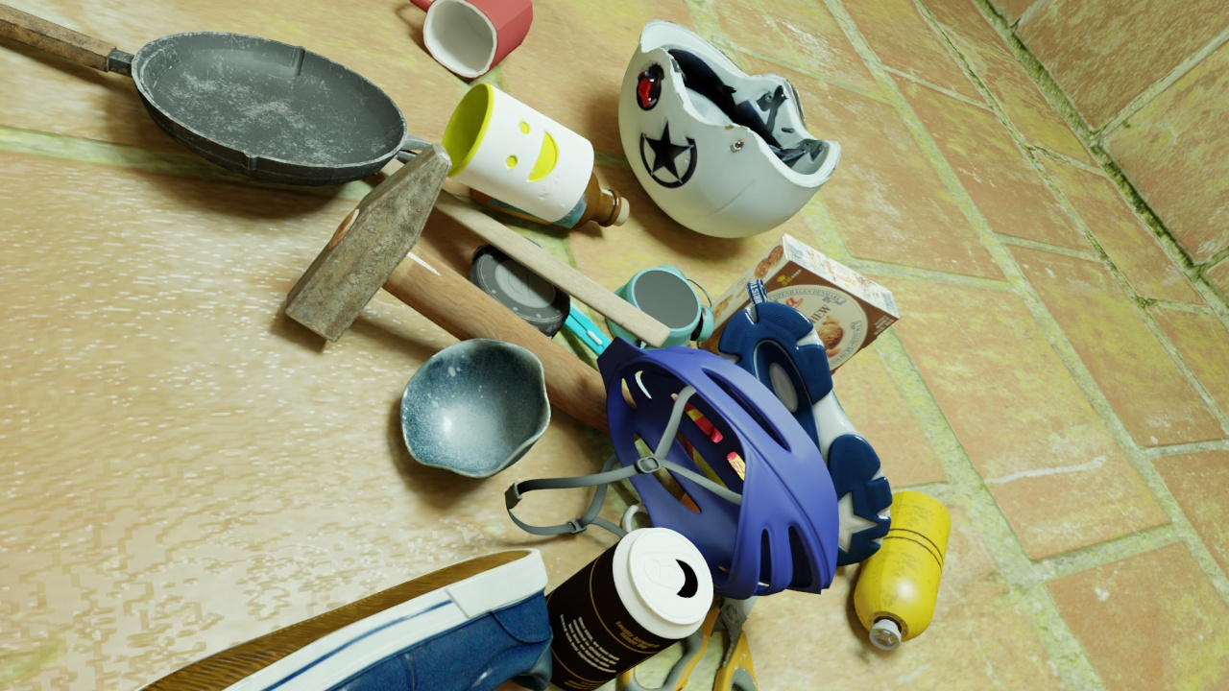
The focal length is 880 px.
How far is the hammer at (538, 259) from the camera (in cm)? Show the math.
Opposite edges: (438, 197), (665, 340)
Actual span across the view ≈ 22.6 cm
Span in the image = √((665 - 438)² + (340 - 197)²) = 268 px
Distance = focal length · actual span / span in the image = 880 · 22.6 / 268 = 74.2 cm
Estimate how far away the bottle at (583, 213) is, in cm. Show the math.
Opposite edges: (480, 204), (621, 195)
Actual span across the view ≈ 13.8 cm
Span in the image = √((621 - 480)² + (204 - 195)²) = 141 px
Distance = focal length · actual span / span in the image = 880 · 13.8 / 141 = 86.1 cm
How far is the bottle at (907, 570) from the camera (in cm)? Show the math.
Opposite edges: (919, 492), (880, 649)
Actual span across the view ≈ 15.0 cm
Span in the image = √((919 - 880)² + (649 - 492)²) = 162 px
Distance = focal length · actual span / span in the image = 880 · 15.0 / 162 = 81.5 cm
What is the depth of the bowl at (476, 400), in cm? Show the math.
Opposite edges: (400, 408), (550, 408)
Actual span across the view ≈ 11.0 cm
Span in the image = 550 - 400 = 150 px
Distance = focal length · actual span / span in the image = 880 · 11.0 / 150 = 64.5 cm
